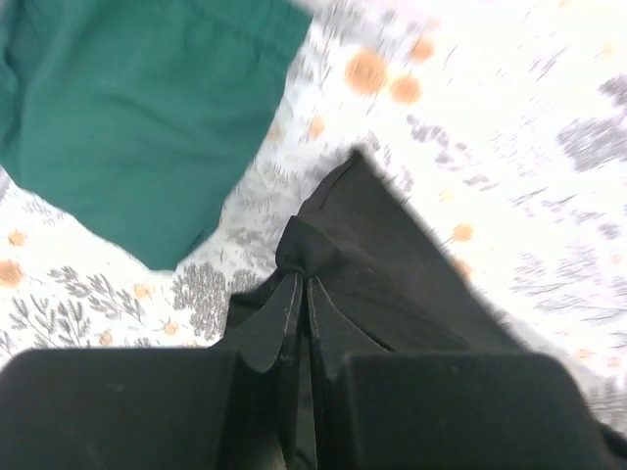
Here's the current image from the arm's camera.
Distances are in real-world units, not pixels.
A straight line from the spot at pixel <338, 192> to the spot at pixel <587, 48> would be 26.1 cm long.
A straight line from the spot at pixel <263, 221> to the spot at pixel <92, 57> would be 19.9 cm long.
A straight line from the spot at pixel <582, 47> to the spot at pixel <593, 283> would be 21.7 cm long.
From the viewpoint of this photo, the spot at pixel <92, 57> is 31.6 cm away.
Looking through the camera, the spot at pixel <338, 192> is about 34.8 cm away.
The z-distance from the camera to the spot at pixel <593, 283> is 35.8 cm.
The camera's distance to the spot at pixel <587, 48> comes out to 34.4 cm.
